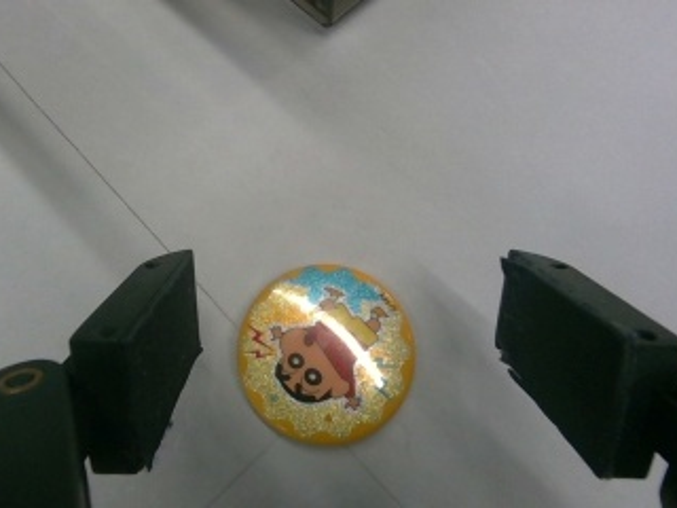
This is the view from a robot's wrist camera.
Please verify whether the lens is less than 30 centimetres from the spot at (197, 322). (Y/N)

Y

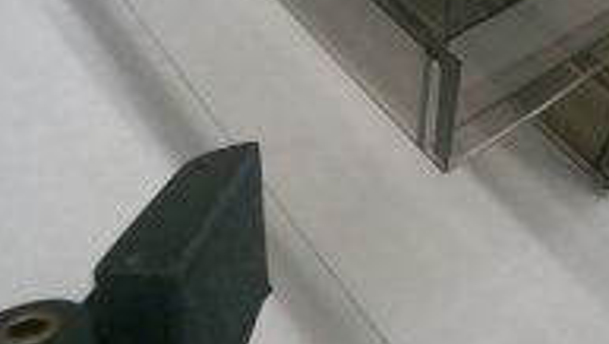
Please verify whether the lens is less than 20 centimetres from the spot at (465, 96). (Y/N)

Y

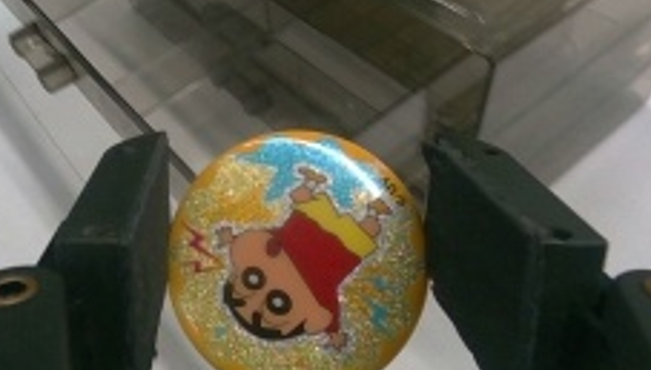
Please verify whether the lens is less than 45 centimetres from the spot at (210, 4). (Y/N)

Y

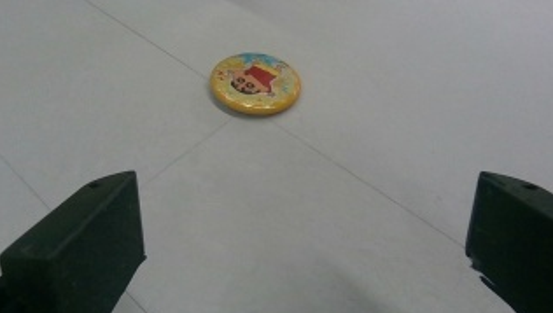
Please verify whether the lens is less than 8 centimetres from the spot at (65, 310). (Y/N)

Y

